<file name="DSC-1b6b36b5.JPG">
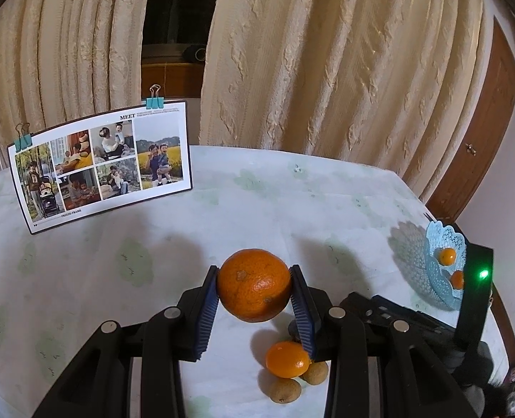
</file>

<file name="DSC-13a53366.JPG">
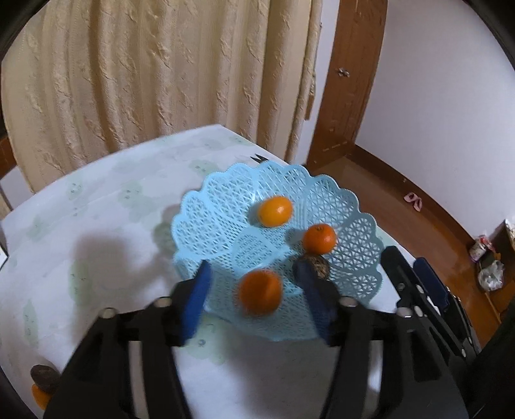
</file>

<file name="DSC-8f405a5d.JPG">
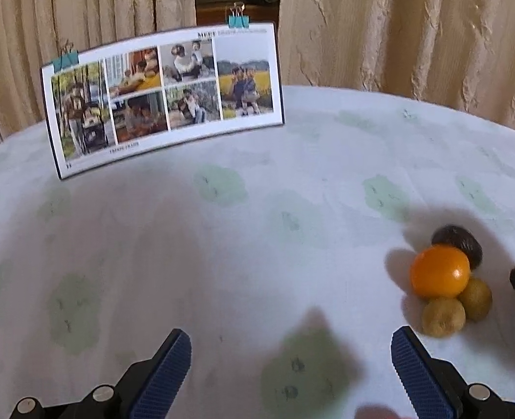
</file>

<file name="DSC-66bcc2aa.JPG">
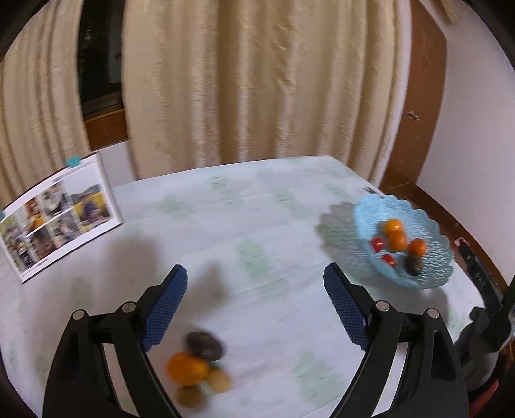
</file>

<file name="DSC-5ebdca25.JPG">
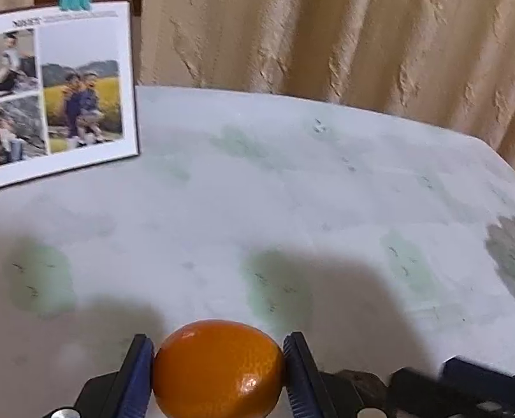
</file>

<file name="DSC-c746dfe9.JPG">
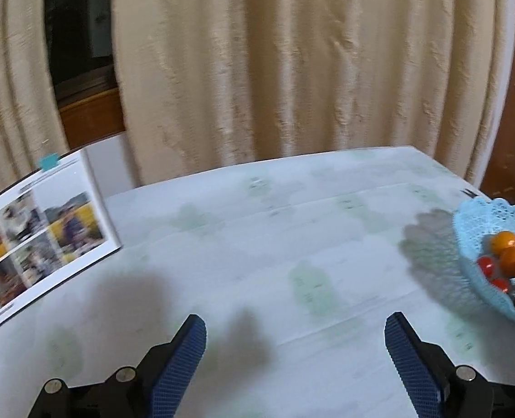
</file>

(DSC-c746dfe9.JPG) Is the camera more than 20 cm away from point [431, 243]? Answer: Yes
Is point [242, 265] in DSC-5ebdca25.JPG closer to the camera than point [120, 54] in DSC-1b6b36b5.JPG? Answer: Yes
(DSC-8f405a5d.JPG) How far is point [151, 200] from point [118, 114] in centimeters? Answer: 13.4 cm
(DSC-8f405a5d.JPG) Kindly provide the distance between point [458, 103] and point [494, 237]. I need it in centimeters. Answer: 59.1 cm
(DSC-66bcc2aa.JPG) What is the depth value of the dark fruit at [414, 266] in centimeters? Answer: 23.6 cm
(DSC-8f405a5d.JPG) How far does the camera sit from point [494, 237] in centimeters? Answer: 21.7 cm
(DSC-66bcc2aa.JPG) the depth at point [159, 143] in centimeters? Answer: 56.8 cm
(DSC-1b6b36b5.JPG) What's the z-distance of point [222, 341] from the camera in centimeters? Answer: 18.3 cm
